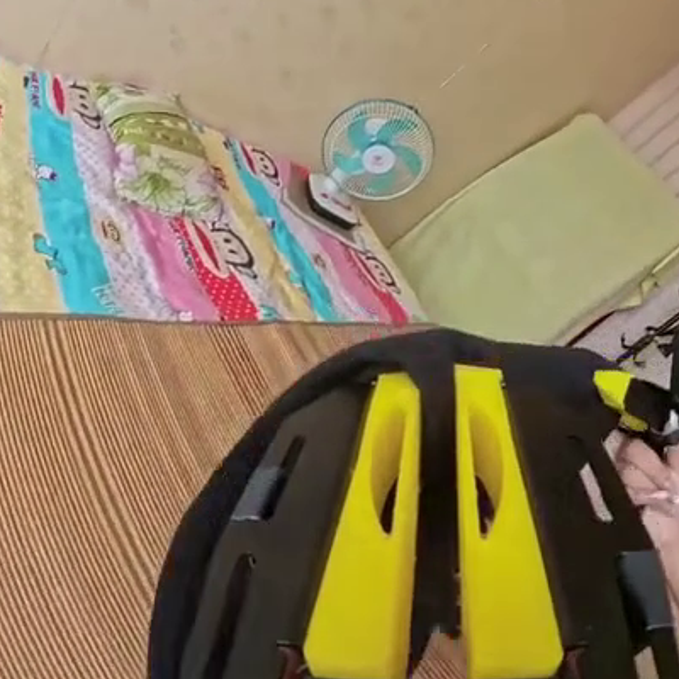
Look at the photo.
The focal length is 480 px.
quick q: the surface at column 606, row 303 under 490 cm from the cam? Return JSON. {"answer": true}
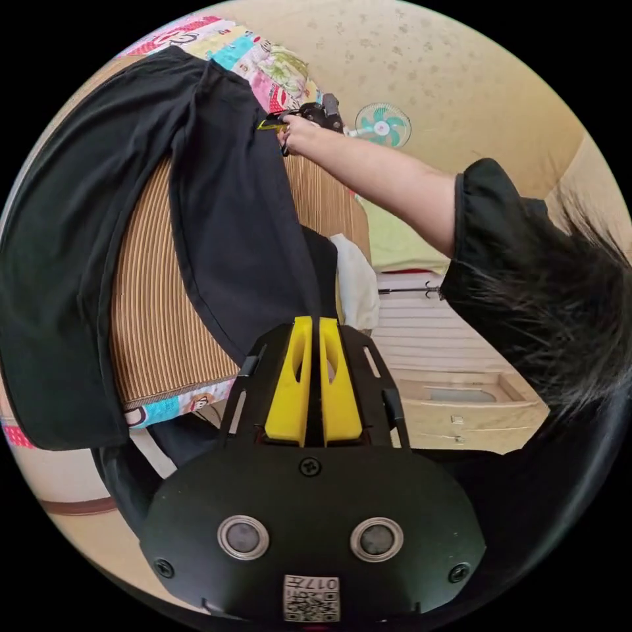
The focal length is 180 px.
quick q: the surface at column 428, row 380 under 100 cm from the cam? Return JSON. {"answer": false}
